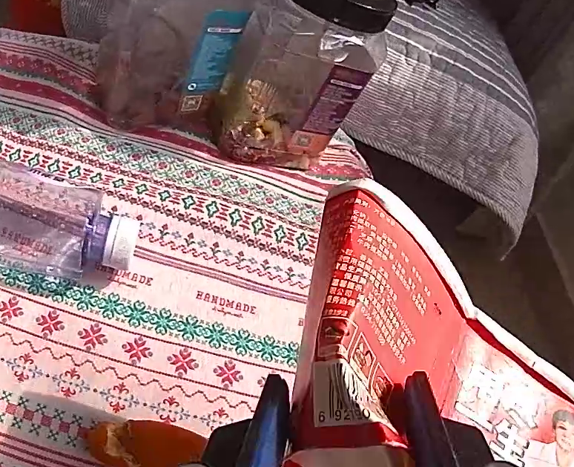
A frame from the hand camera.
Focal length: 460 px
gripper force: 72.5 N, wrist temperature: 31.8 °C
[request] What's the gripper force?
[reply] 72.5 N
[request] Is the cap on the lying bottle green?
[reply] No, the bottle's cap is white.
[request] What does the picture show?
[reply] A gripper is holding a red printed package above a table with a patterned cloth, a clear bottle and two plastic jars.
[request] Report the depth value at the point at (x=394, y=321).
[reply] ~12.2 centimetres
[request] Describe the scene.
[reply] A dark gripper holds a red package with white printing and a barcode over a table covered with a patterned red, green and white cloth. A clear plastic bottle with a white cap lies on its side, and two clear plastic jars stand at the back of the table. An orange piece of peel is at the bottom edge, and a grey striped fabric covers something behind the table.
